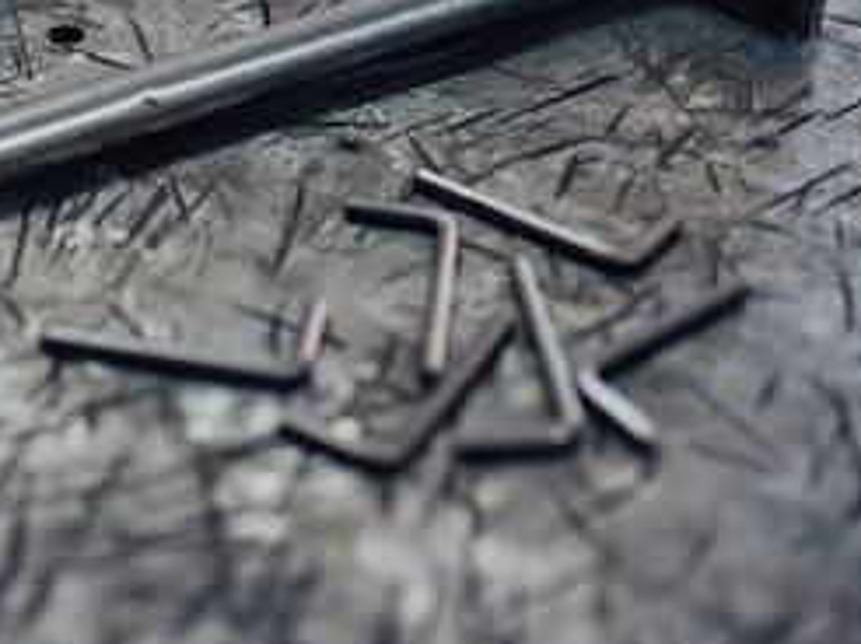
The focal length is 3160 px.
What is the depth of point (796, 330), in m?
0.693
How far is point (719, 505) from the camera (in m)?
0.651
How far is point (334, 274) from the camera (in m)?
0.711
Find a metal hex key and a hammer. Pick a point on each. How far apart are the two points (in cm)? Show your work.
Metal hex key: pixel (194, 358), depth ≈ 68.3 cm
Hammer: pixel (365, 33), depth ≈ 76.6 cm
Offset across the image ≈ 8.3 cm
Depth offset = 76.6 − 68.3 = 8.3 cm
Distance = √(offset across the image² + depth offset²) = √(8.3² + 8.3²) = 11.7 cm
